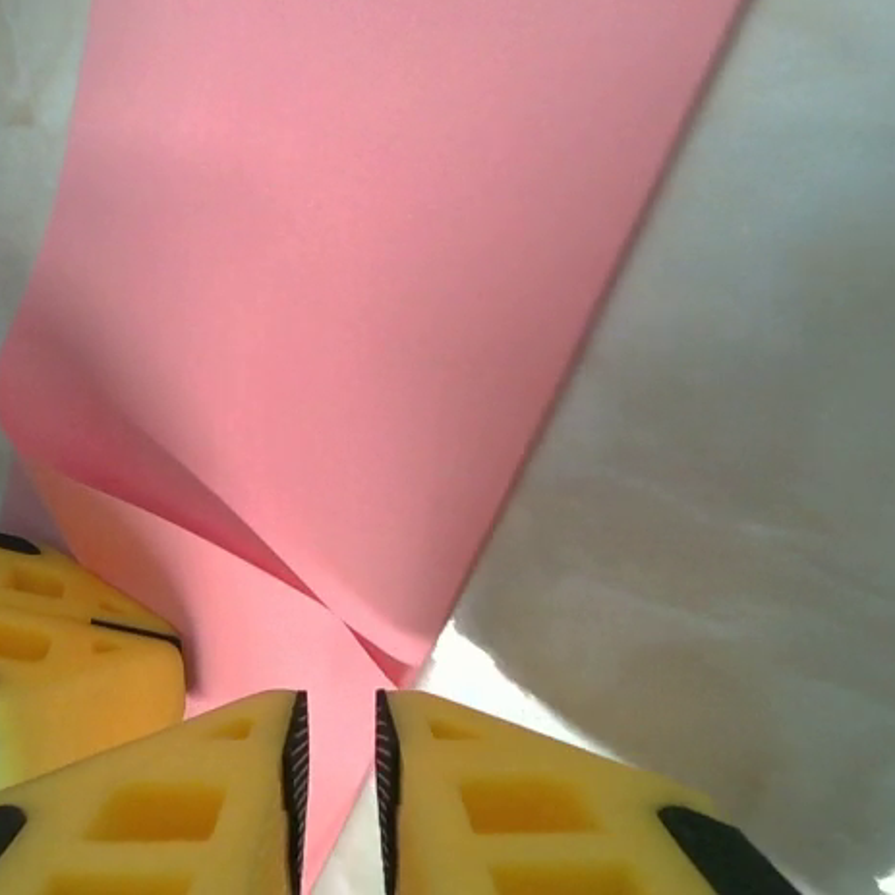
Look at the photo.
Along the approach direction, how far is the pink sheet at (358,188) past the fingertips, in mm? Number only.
38
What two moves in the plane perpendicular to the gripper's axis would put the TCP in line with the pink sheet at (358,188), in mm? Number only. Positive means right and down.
[2, -58]
